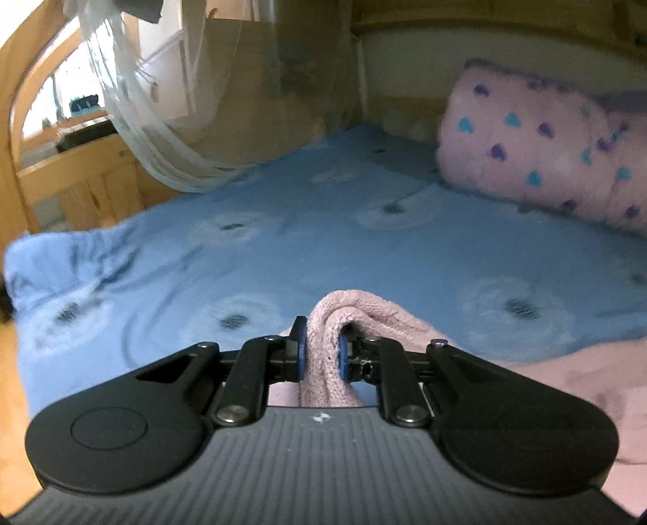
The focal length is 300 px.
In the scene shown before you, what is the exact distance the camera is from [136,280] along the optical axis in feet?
1.52

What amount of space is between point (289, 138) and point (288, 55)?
0.995 ft

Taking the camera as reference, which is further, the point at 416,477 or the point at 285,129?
the point at 285,129

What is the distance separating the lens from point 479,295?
384 mm

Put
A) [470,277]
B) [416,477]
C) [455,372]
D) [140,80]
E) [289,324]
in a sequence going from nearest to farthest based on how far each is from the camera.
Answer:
1. [416,477]
2. [455,372]
3. [289,324]
4. [470,277]
5. [140,80]

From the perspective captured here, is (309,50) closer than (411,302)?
No

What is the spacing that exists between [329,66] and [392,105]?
373 millimetres

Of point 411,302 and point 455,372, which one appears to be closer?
point 455,372

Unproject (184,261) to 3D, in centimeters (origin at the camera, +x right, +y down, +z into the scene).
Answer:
(-25.4, 1.3, 51.4)

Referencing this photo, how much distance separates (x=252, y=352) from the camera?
92 mm

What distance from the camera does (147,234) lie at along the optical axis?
23.63 inches

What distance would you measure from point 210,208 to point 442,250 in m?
0.53

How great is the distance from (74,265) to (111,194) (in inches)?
8.32

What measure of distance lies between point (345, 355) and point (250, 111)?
890mm

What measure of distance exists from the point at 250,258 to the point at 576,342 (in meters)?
0.52

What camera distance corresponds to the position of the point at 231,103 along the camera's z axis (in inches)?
29.80

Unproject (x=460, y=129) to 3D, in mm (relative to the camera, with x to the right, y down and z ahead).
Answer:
(332, -303, 640)

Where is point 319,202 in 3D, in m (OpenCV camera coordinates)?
(-0.010, -0.122, 0.712)

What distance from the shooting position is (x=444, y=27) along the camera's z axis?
936 millimetres

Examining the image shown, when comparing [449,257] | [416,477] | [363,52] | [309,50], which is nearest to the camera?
[416,477]

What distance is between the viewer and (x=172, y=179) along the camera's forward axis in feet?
2.31

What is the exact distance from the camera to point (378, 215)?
0.64m

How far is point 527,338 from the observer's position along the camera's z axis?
0.984ft
